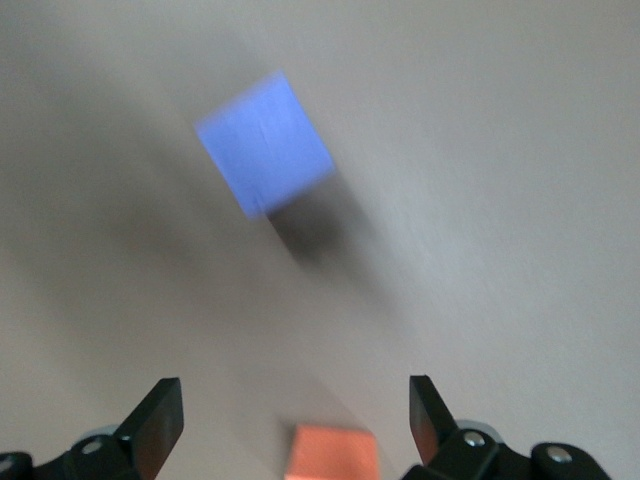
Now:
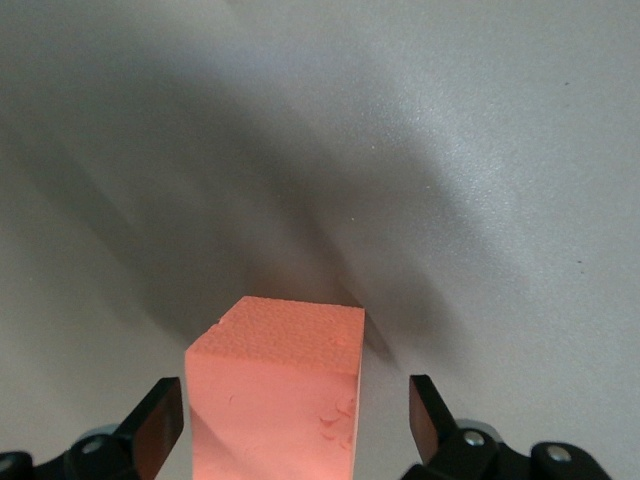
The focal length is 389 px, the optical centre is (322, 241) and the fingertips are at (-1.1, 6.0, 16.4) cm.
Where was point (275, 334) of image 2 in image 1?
[329, 460]
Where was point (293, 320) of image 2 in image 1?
[335, 447]
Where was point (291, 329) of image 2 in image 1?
[335, 455]
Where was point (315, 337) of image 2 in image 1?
[349, 459]
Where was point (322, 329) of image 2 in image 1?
[352, 452]
